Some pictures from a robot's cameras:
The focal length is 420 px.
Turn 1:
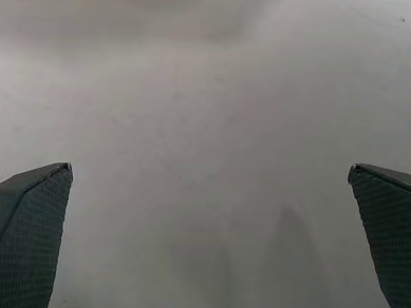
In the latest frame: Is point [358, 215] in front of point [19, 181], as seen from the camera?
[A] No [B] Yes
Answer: A
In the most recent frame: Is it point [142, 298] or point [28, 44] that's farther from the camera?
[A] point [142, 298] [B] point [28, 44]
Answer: B
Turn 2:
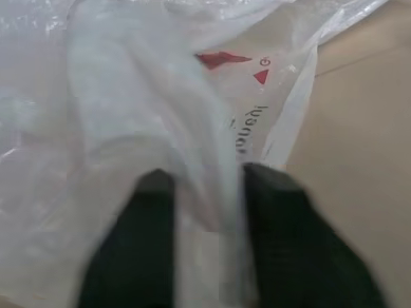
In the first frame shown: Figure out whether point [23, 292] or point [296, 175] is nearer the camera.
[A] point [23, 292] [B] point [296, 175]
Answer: A
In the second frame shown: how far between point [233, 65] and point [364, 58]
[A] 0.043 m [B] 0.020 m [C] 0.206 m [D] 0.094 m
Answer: D
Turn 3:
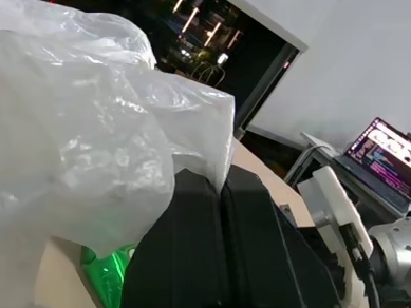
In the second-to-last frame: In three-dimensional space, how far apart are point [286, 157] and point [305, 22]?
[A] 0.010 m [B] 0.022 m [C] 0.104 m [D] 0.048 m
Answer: C
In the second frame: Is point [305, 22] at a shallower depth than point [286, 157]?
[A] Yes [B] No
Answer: B
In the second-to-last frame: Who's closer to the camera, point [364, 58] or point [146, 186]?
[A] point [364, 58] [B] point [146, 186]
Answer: B
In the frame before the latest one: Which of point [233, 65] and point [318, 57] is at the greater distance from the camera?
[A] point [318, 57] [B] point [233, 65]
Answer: A
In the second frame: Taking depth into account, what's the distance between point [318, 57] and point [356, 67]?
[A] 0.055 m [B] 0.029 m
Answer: B
